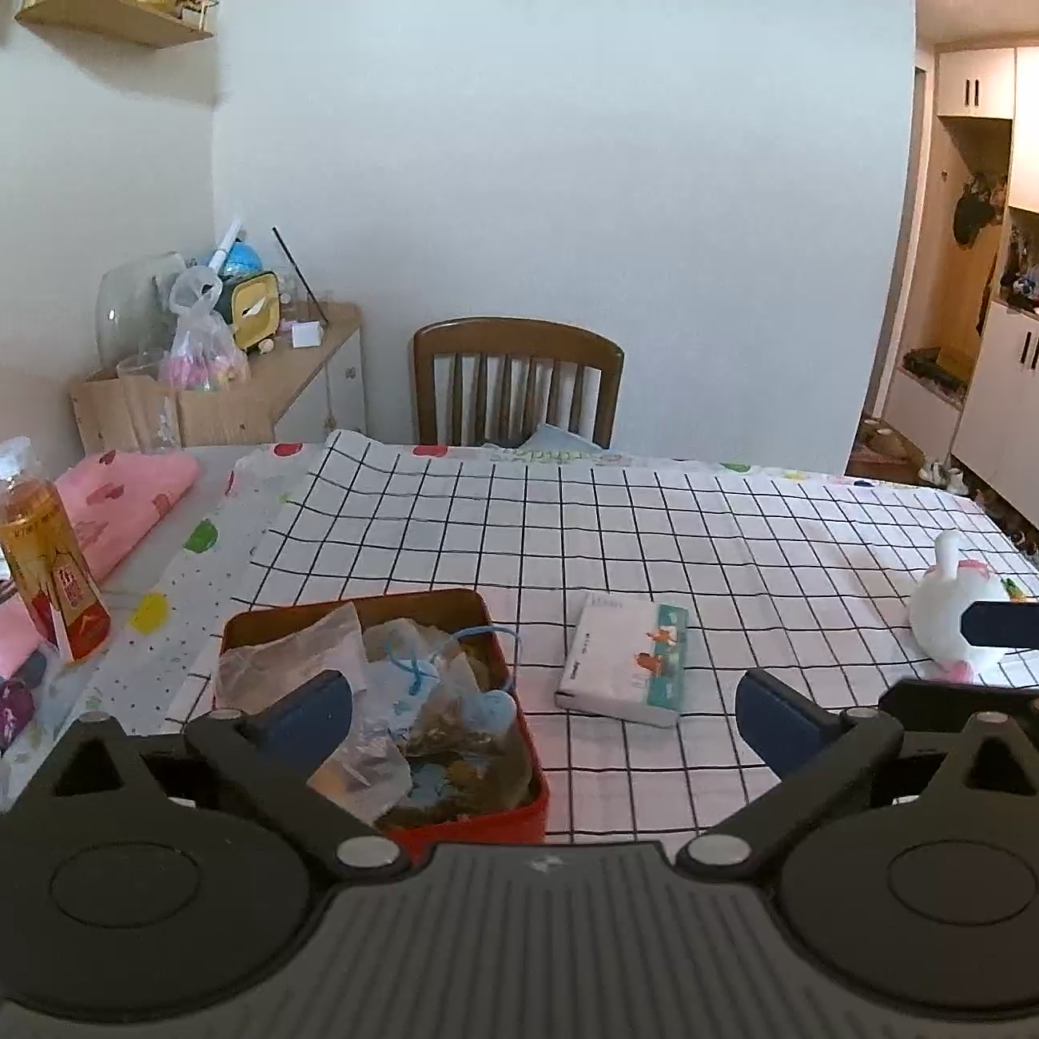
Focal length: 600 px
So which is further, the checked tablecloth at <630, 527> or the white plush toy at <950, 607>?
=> the checked tablecloth
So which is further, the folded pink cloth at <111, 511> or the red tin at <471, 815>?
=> the folded pink cloth
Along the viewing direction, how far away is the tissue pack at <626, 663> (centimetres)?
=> 41.7cm, roughly.
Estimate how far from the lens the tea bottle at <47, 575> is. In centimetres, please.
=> That's 34.5cm.
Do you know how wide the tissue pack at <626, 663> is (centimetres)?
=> 8.5cm or so.
